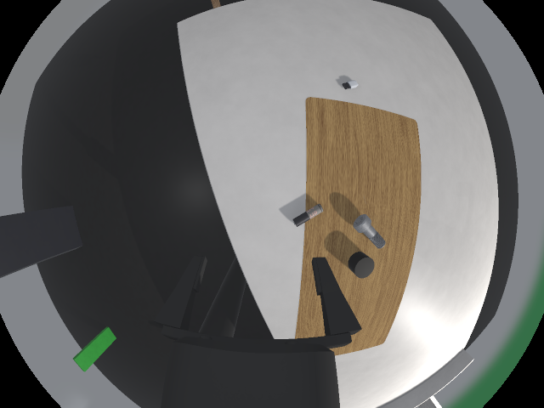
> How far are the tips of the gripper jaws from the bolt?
23.3 centimetres
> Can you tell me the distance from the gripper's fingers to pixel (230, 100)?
27.7 centimetres
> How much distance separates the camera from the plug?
26.5 centimetres
